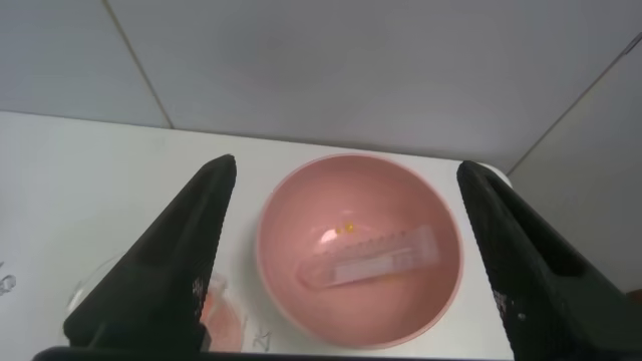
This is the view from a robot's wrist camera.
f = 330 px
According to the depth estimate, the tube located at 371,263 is 29 cm from the camera.
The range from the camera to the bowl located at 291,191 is 27 cm.
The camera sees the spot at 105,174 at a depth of 34 cm.
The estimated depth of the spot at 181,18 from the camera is 26 cm.
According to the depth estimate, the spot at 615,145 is 32 cm from the camera.
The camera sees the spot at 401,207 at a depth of 28 cm.
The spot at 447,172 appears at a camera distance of 36 cm.
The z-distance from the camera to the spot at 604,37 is 24 cm.
